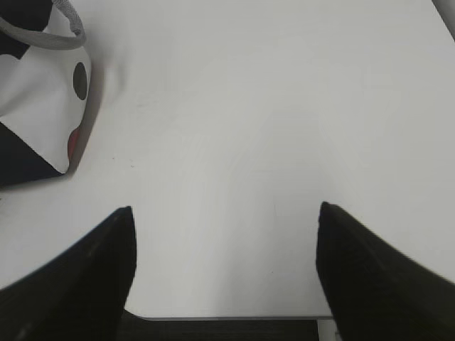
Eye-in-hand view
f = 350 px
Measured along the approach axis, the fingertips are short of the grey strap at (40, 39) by 27.1cm.
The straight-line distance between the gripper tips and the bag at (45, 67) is 34.3cm.
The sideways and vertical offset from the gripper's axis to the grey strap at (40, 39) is 17.8cm to the left and 3.6cm up.
